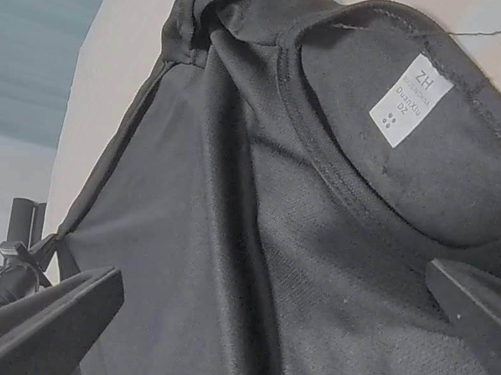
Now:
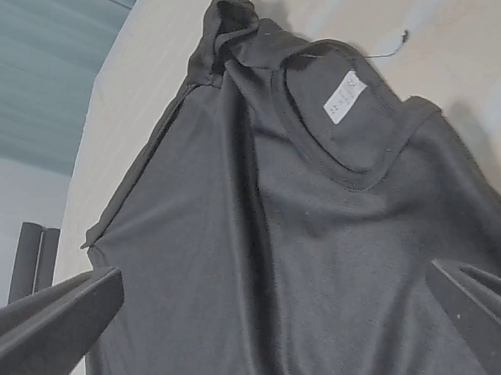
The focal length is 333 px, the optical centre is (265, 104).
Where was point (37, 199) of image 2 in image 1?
[31, 174]
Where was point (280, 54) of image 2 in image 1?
[295, 24]
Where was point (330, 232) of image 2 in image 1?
[380, 338]
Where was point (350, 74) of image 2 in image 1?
[421, 61]
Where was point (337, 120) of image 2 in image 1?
[394, 140]
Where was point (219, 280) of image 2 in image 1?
[203, 348]
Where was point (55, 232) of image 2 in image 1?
[43, 210]
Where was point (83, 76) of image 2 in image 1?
[71, 46]
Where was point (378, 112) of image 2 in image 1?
[479, 138]
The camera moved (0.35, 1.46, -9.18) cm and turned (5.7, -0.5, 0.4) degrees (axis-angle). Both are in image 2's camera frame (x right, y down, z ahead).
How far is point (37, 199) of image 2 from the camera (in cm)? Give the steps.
In image 1: (31, 174)
Lens distortion: too large to triangulate
Depth: about 216.3 cm
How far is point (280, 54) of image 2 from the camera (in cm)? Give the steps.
In image 1: (295, 24)
Lens distortion: small
With the camera's turn undone = (295, 24) rotated by (-5.7, 0.5, -0.4) degrees = (297, 58)
Parallax in x = 297 - 280 = 17 px
Pixels from centre = 297 - 265 = 32 px
Depth = (focal length * move right - pixels from centre * move ahead) / parallax = (333 * 0.35 - 32 * (-9.18)) / 17 = (116.55 - (-293.76)) / 17 = 410.31 / 17 = 24.1 cm
